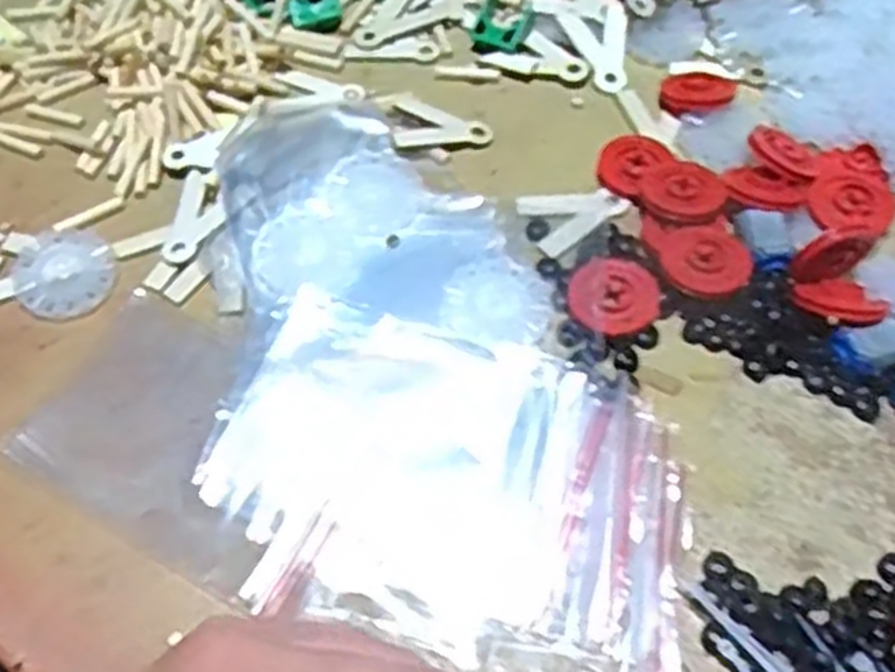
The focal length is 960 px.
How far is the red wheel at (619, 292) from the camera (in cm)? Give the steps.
Endpoints: (566, 297), (661, 297)
Actual span ≈ 3.6 cm
Apparent span = 661 − 566 = 95 px
Depth = focal length × actual span / apparent span = 960 × 3.6 / 95 = 36.4 cm
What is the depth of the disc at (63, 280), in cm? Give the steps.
Endpoints: (10, 275), (115, 275)
Actual span ≈ 4.2 cm
Apparent span = 115 − 10 = 105 px
Depth = focal length × actual span / apparent span = 960 × 4.2 / 105 = 38.4 cm
